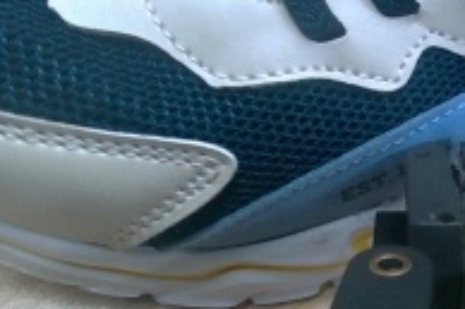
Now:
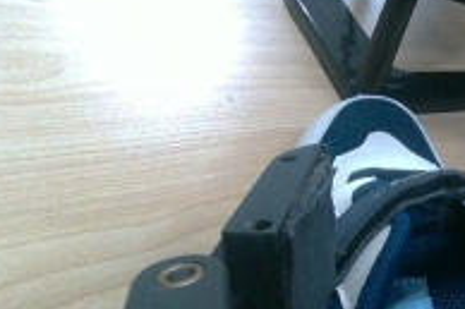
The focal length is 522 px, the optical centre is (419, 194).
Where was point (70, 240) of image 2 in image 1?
out of view
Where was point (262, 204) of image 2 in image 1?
on the gripper
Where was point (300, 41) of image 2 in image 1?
out of view
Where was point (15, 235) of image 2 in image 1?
out of view
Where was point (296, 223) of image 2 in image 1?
on the gripper
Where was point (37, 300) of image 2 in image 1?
out of view
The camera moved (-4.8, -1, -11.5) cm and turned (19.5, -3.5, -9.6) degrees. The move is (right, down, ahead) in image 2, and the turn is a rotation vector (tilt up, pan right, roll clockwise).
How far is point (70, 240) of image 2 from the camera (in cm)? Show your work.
In image 1: out of view, so can't triangulate
Estimated depth ~ 19.7 cm
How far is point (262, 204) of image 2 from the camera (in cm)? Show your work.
In image 1: it moves with the camera, so can't triangulate
Estimated depth ~ 8.4 cm
